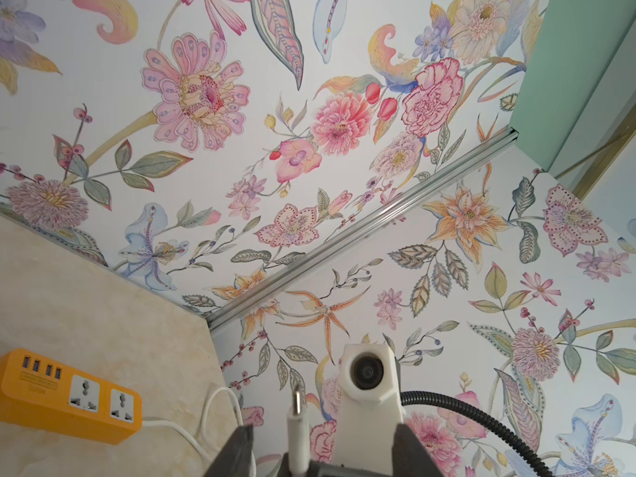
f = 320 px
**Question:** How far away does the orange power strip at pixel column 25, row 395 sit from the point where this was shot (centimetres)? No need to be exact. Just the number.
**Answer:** 28

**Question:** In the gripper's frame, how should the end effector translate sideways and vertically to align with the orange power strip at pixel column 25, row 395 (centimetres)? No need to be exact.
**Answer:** left by 27 / down by 14

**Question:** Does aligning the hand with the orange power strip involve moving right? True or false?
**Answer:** False

